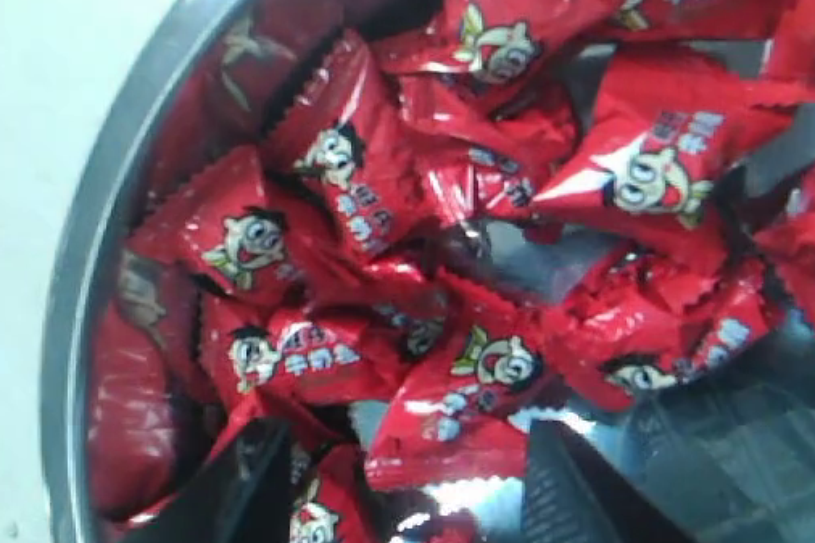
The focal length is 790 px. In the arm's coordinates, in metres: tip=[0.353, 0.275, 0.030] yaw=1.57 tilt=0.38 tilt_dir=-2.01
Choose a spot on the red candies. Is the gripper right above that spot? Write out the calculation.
Red candies: pixel (467, 392)
Going straight down, the gripper lands at: (440, 435)
Error right in the picture ≈ 0.004 m
Error up in the picture ≈ 0.008 m
Picture right, in the arm's axes = (cos(yaw), sin(yaw)) = (cos(1.57), sin(1.57)) = (0.001, 1.000)
Picture up, in the arm's axes = (-sin(yaw), cos(yaw)) = (-1.000, 0.001)
Move = error right * picture right + error up * picture up = 0.004 * (0.001, 1.000) + 0.008 * (-1.000, 0.001) = (-0.008, 0.004) m
Goal = tip + move = (0.353, 0.275) + (-0.008, 0.004) = (0.345, 0.279) m
Length of the move = sqrt((-0.008)^2 + 0.004^2) = 0.009 m
Lined up (within 0.02 m)? 0.009 < 0.02, so yes
